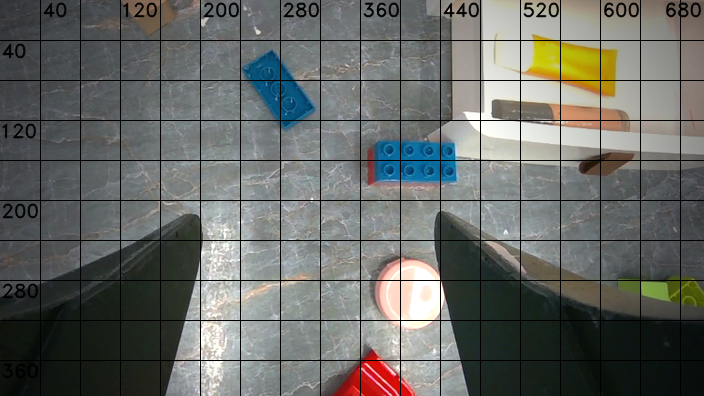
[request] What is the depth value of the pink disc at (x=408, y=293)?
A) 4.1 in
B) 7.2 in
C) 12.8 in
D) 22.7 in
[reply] C) 12.8 in
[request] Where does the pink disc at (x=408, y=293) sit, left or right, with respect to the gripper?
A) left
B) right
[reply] B) right
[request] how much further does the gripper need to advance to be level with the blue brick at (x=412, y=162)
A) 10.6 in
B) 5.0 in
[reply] B) 5.0 in
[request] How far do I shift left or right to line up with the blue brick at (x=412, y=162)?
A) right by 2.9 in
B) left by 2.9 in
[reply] A) right by 2.9 in
